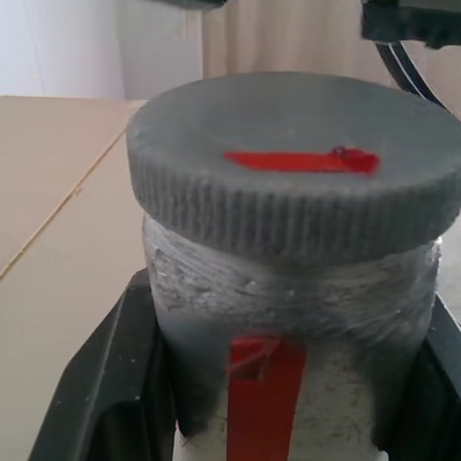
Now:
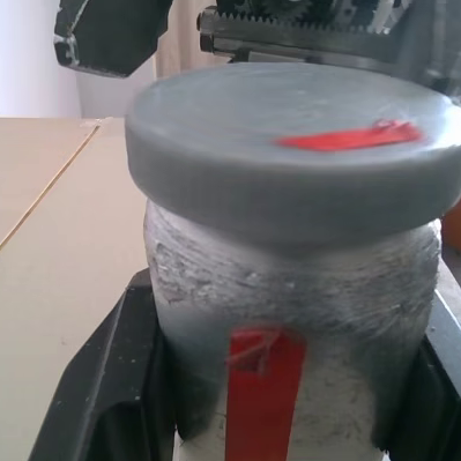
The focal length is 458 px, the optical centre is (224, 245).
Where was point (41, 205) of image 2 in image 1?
[81, 188]
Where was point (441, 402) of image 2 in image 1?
on the gripper
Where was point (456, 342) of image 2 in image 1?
on the gripper
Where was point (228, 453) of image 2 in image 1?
on the gripper
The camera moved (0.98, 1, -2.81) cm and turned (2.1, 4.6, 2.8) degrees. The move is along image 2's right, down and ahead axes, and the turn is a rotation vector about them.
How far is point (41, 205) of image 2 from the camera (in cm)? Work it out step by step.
In image 1: (81, 188)
Lens distortion: small
Corrected for the turn = (81, 188) rotated by (-2.1, -4.6, -2.8) degrees = (38, 212)
Parallax in y = 212 - 205 = 7 px, too small to triangulate
Depth ≈ 46.3 cm
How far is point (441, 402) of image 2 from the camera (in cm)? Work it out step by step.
In image 1: it moves with the camera, so can't triangulate
Depth ≈ 6.2 cm
